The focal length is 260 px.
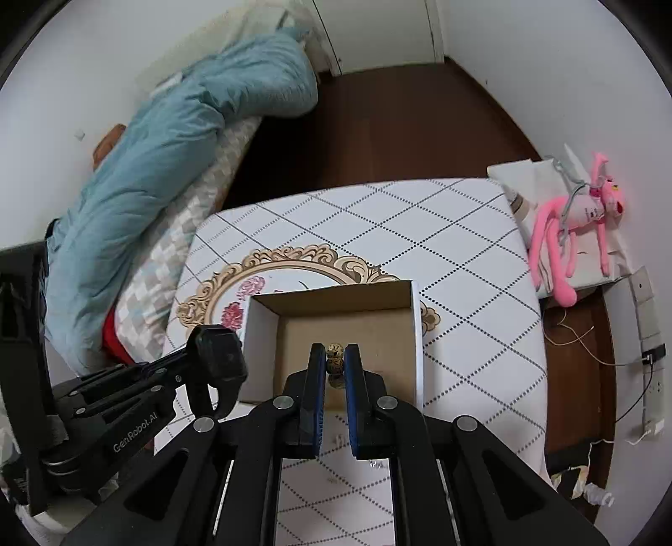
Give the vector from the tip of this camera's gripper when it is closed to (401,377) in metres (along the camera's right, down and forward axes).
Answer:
(0.072, 0.065, 0.135)

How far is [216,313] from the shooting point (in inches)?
14.81

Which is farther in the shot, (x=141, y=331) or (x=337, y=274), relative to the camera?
(x=141, y=331)

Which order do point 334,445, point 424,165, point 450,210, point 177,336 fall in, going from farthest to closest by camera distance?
1. point 424,165
2. point 177,336
3. point 450,210
4. point 334,445

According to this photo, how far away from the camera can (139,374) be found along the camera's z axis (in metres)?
0.135

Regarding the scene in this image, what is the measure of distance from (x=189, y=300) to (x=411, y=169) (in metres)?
0.947

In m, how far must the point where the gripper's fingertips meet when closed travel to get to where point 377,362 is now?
0.165

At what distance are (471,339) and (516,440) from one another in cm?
13.7

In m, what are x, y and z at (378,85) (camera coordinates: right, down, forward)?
(0.299, -1.365, 1.366)

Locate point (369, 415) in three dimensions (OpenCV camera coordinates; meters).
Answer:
(0.011, 0.042, 0.075)

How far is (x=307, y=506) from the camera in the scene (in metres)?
0.226

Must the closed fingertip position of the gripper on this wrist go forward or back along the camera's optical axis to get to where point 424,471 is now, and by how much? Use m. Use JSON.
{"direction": "back", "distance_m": 0.082}

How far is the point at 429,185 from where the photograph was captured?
0.360 m

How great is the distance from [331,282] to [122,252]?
1.476ft

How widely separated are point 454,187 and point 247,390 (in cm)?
39.4

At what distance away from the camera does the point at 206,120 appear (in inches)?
19.74

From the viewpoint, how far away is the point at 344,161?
1.087 metres

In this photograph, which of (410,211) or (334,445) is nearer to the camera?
(334,445)

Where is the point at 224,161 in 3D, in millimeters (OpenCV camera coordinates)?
(-298, -338, 603)

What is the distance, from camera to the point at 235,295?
0.378 m

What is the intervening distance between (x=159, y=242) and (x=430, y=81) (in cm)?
183.8

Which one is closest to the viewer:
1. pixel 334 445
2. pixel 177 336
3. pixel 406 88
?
pixel 334 445

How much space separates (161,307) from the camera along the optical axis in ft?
1.411

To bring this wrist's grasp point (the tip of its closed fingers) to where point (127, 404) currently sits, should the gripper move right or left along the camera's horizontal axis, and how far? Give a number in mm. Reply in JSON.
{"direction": "left", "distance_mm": 104}

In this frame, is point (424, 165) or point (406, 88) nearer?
point (424, 165)

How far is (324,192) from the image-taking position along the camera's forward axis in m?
0.412

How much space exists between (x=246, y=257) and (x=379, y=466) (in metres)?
0.354
